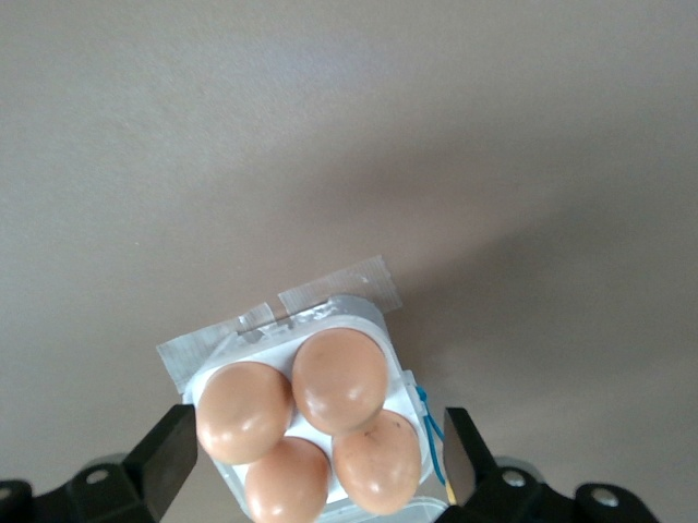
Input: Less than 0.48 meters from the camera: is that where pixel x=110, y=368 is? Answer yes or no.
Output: yes
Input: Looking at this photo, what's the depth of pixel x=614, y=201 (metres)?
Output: about 0.202 meters
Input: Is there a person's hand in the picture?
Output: No, there is no hand in view.
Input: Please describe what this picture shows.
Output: Two black gripper fingers reach in from the bottom edge on either side of a white container of four brown eggs, with strips of clear tape at its top, against a plain beige-grey surface.
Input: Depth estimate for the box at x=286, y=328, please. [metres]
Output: about 0.204 meters
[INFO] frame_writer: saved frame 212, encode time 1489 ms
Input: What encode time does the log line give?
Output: 1489 ms
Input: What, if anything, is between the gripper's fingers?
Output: A white container of brown eggs sits between the fingers, though it isn't clear whether they are gripping it.
